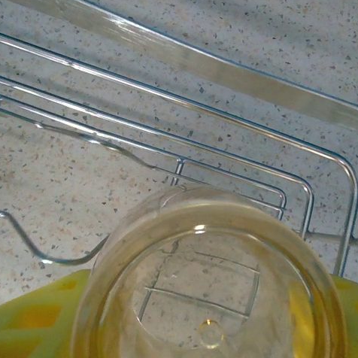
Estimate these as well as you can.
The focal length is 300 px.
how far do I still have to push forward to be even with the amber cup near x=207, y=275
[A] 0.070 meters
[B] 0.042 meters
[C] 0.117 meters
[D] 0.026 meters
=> A
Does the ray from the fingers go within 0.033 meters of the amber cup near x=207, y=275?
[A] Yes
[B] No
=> B
